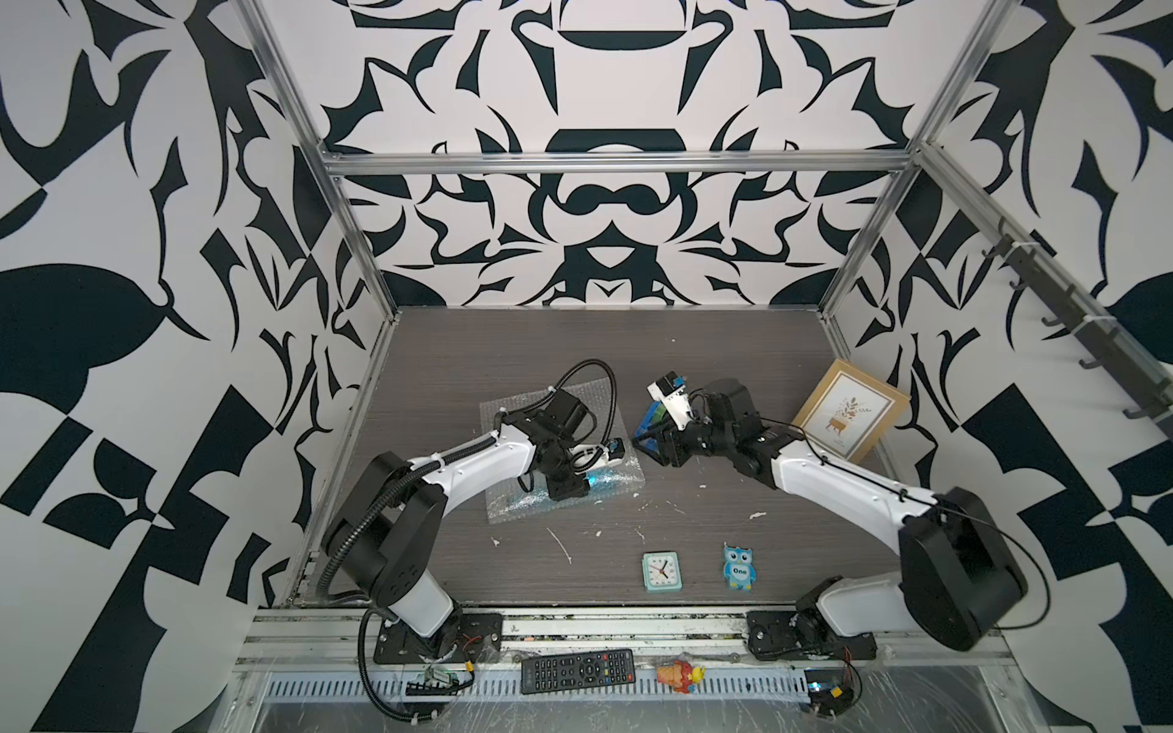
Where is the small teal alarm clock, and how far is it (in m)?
(661, 567), 0.807 m
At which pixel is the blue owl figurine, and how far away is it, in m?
(739, 569), 0.811 m
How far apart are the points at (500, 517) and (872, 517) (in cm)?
58.4
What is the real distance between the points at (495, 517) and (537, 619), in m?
0.182
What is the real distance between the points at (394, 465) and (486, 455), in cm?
10.7
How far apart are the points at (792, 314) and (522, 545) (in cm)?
90.6
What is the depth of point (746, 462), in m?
0.637
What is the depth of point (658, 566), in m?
0.811
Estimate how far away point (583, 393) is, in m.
1.048
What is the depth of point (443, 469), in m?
0.504
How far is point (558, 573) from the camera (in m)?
0.821
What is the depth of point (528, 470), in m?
0.638
